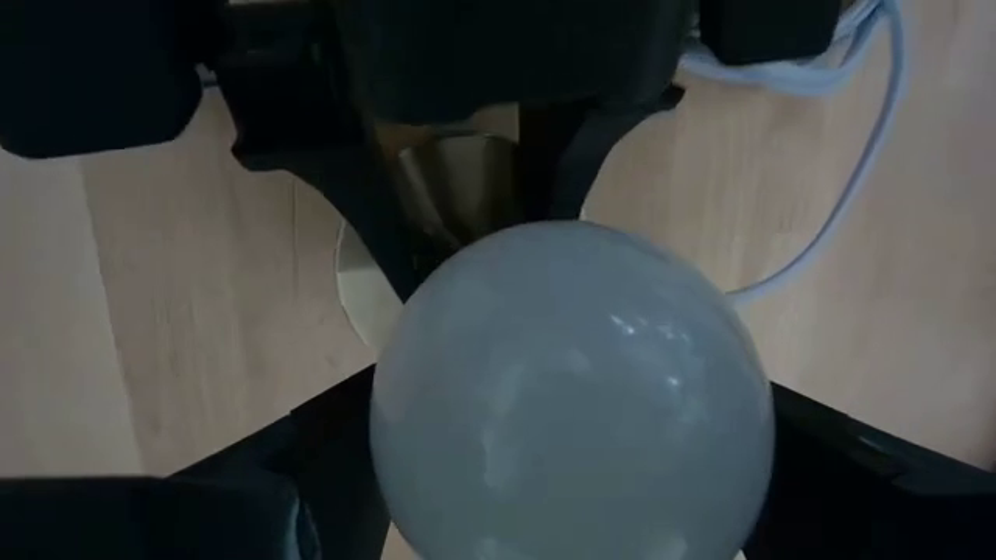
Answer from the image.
Measured at the fingertips, my distance to the lightbulb located at (x=575, y=388) is 4 centimeters.
